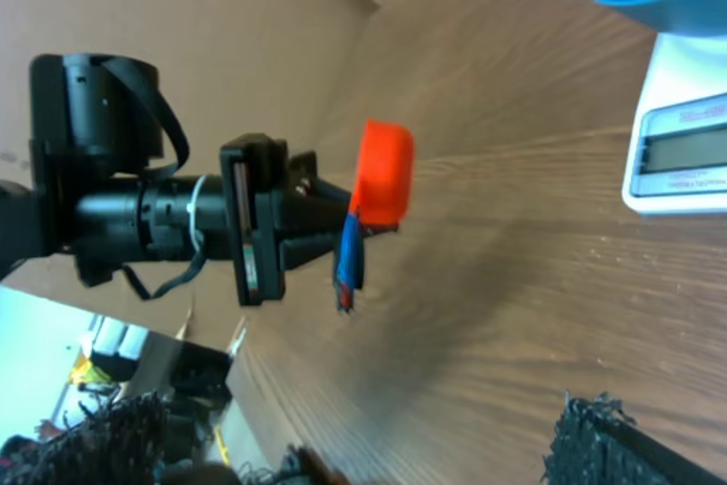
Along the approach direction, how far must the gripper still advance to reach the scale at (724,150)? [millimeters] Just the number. 166
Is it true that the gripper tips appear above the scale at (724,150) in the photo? no
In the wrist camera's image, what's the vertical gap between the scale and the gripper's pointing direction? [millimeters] up by 21
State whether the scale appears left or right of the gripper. right
